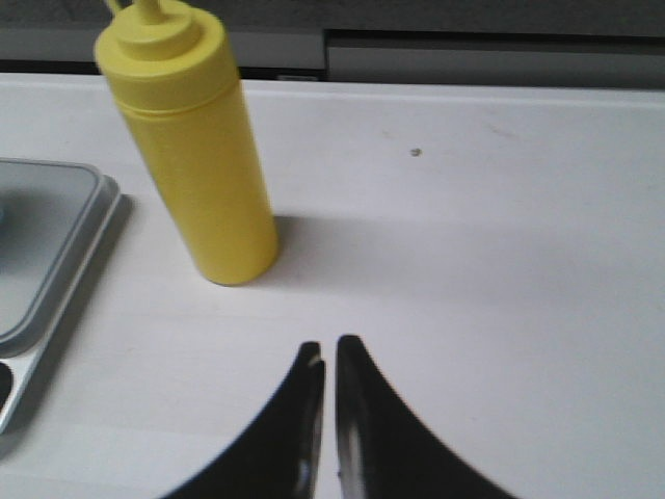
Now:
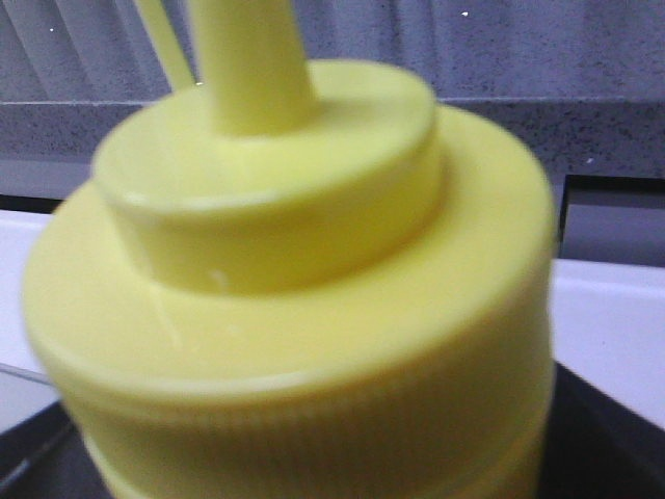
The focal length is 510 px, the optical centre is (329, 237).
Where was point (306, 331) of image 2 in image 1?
[176, 65]
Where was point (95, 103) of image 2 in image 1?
out of view
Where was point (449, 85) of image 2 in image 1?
out of view
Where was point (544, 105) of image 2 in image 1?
out of view
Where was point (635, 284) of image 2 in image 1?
[367, 93]
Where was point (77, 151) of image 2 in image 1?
out of view
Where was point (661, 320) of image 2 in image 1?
[374, 111]
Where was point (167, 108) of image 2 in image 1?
[132, 15]
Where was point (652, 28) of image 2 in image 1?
out of view
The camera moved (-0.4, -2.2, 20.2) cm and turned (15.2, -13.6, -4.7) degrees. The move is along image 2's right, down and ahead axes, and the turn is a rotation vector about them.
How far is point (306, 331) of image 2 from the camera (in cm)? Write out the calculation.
Same point in image 1: (176, 65)
Lens distortion: small
With the camera's turn undone = (176, 65) rotated by (-15.2, 13.6, 4.7) degrees = (314, 204)
Disparity in y = 204 − 331 = -127 px
Pixels from centre = 204 − 237 = -33 px
Depth = (focal length × move down − pixels from centre × move ahead) / disparity = (510 × (-2.2) − (-33) × 20.2) / (-127) = (-1122 − (-666.6)) / (-127) = -455.4 / (-127) = 3.6 cm
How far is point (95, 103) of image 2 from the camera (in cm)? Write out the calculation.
Same point in image 1: out of view, so can't triangulate
Estimated depth ≈ 33.4 cm
